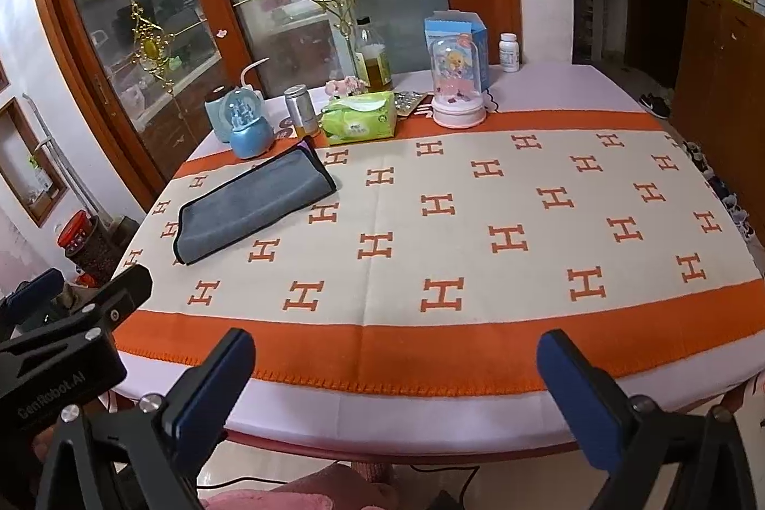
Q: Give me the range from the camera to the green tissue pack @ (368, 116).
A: Maybe 59.3 cm.
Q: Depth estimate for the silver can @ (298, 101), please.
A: Depth: 63.4 cm.
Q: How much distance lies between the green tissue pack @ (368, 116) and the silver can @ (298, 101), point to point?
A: roughly 16.5 cm
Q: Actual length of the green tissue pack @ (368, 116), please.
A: I make the green tissue pack @ (368, 116) about 14.7 cm.
